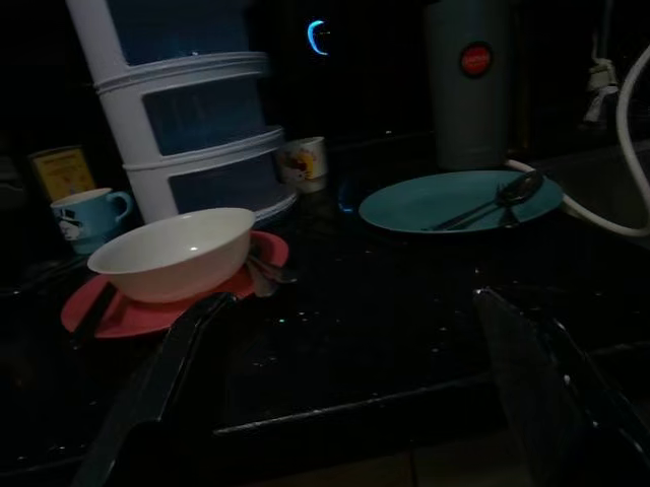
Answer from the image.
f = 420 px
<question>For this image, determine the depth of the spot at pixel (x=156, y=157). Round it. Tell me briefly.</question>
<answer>Roughly 0.51 meters.</answer>
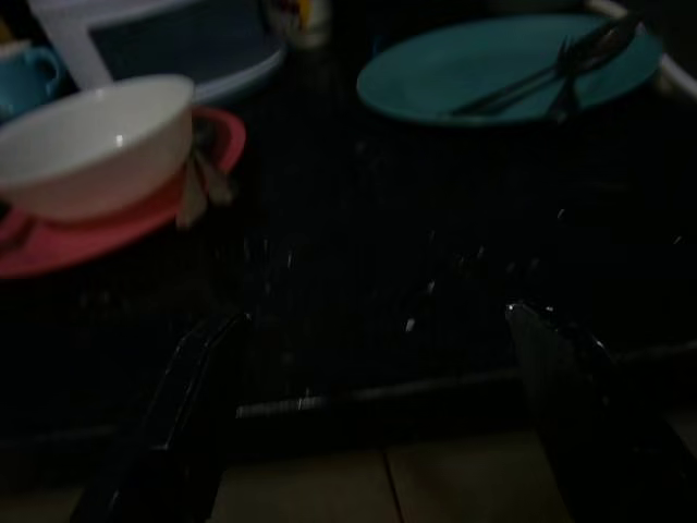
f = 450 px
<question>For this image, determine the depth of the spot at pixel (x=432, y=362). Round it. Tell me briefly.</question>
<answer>Roughly 0.17 meters.</answer>
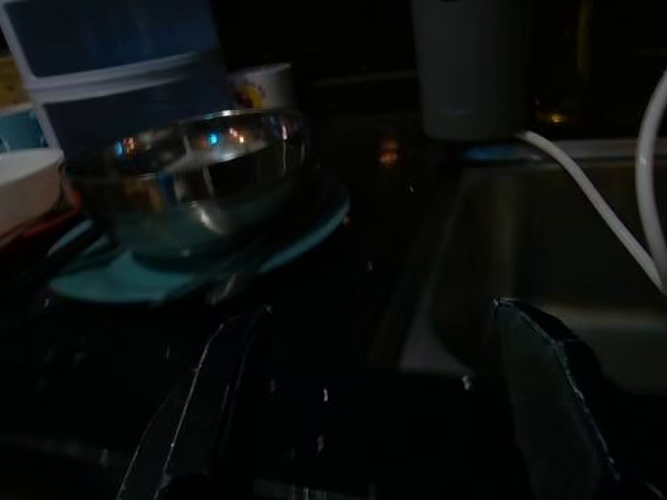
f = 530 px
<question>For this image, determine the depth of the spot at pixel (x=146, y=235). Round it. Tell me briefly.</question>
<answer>Roughly 0.32 meters.</answer>
